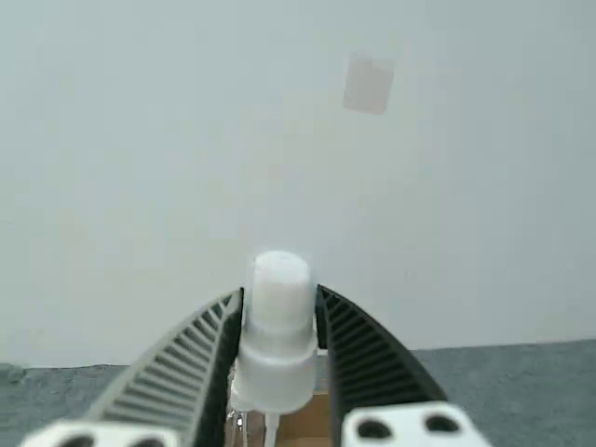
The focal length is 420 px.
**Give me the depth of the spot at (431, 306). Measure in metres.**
~0.627 metres.

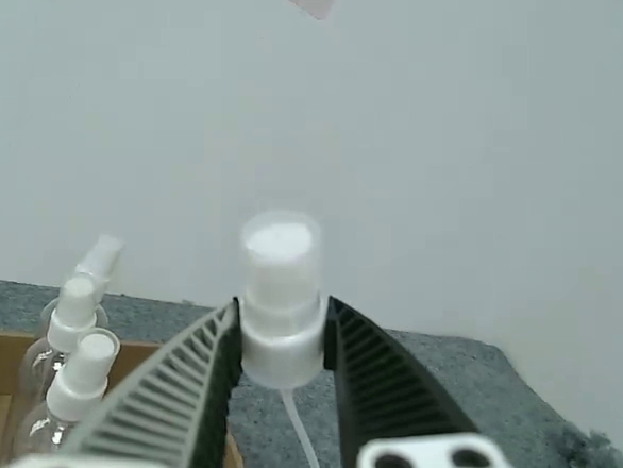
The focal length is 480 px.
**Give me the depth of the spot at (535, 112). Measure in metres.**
~0.570 metres.

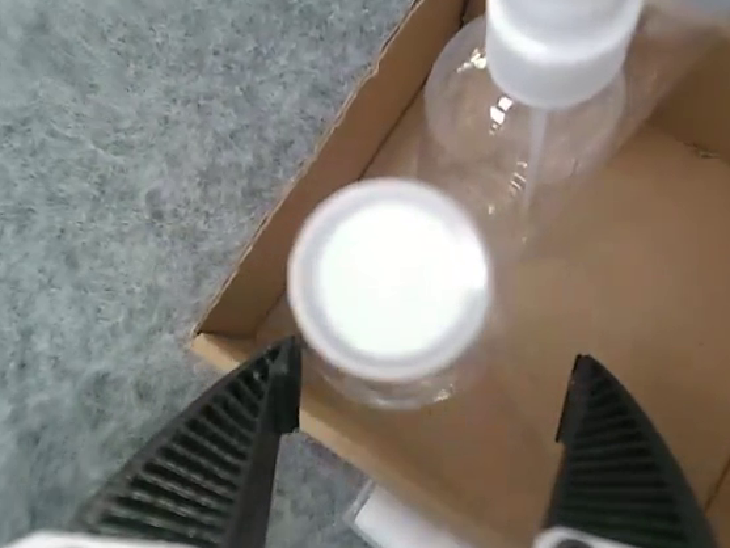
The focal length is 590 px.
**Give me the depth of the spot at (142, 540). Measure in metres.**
~0.078 metres.

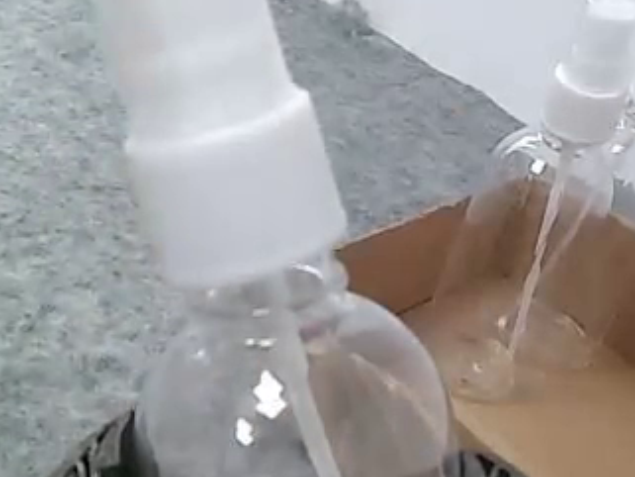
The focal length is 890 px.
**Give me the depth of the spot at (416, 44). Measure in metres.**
~0.595 metres.

